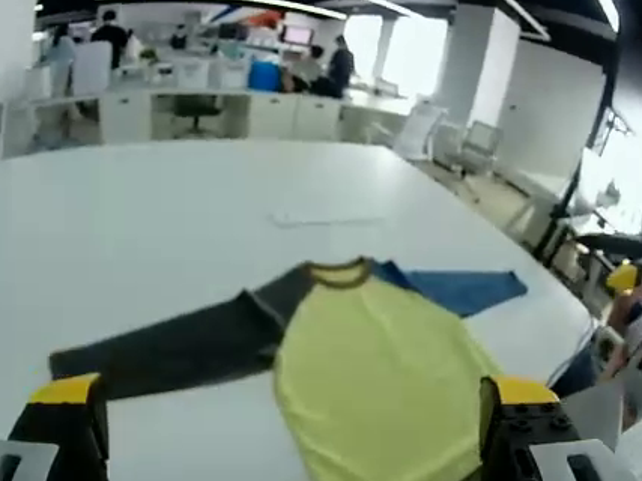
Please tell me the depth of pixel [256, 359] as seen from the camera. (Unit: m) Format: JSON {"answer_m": 0.39}
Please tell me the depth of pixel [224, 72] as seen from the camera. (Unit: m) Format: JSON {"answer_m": 2.20}
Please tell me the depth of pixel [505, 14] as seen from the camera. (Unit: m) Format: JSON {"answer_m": 3.15}
